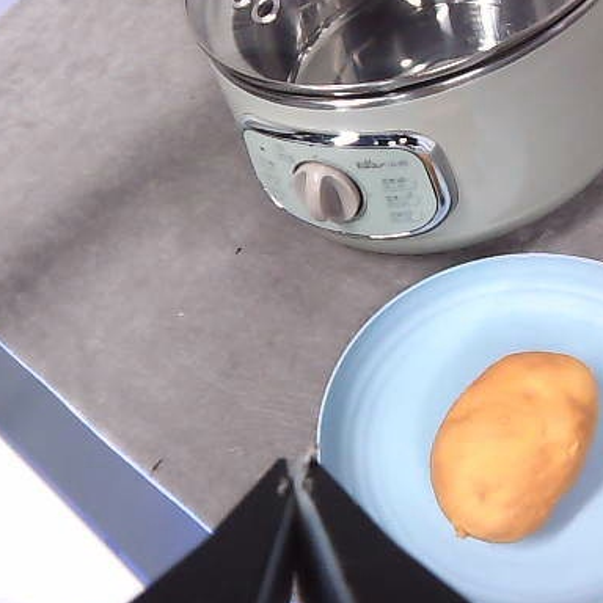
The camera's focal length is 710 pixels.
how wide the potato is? 5.9 cm
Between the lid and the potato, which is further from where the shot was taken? the lid
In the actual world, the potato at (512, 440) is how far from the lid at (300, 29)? 28.8 cm
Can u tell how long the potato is 9.2 cm
